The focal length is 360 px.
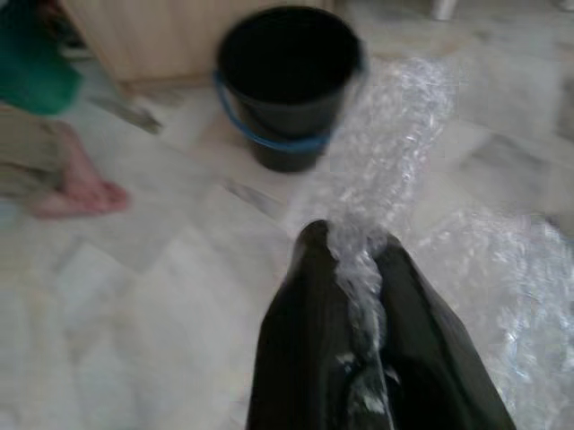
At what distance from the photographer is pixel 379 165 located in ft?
0.32

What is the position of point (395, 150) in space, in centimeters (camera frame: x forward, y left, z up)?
(10.1, -3.0, 1.7)

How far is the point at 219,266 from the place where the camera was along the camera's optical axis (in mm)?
841

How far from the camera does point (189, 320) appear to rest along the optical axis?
80.3 centimetres

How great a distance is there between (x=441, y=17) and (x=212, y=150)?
840 millimetres

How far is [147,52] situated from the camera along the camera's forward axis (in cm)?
90.1

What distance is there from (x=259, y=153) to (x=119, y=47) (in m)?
0.43

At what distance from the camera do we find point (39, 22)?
1.01 meters

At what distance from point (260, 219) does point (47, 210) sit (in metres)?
0.51

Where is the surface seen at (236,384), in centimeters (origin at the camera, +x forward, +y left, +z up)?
(73.5, 9.9, -35.0)

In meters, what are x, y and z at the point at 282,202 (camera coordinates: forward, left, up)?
(0.896, 0.006, 0.024)

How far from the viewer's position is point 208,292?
82.1cm

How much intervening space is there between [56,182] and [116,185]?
128mm

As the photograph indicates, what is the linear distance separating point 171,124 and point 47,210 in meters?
0.38

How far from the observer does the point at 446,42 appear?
43.10 inches

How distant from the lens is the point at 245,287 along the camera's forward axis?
2.693 ft

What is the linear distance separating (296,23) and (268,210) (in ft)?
1.41

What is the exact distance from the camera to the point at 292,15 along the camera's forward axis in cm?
79.1
